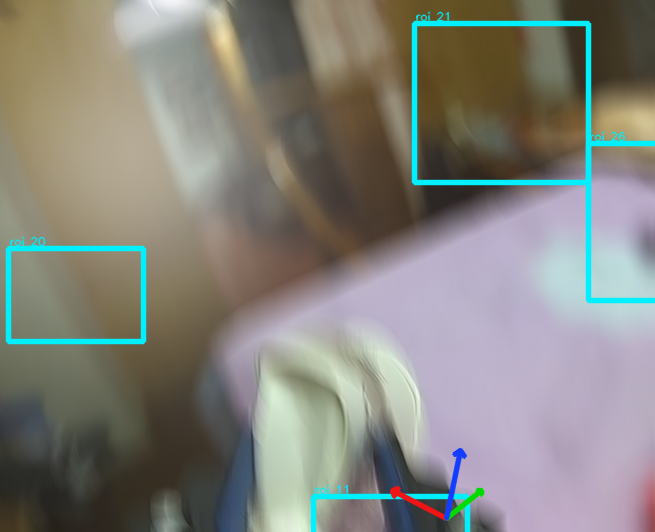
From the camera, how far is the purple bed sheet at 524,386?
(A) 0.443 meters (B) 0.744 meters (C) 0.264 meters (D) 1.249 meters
C
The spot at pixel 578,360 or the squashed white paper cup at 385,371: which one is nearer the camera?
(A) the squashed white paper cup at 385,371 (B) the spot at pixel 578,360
A
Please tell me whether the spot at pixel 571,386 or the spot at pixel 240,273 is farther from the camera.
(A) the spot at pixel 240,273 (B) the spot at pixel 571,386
A
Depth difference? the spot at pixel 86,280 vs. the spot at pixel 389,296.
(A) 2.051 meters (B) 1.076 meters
B
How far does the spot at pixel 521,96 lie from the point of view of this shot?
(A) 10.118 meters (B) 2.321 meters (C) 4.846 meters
B
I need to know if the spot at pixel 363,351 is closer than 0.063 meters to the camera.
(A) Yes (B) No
B
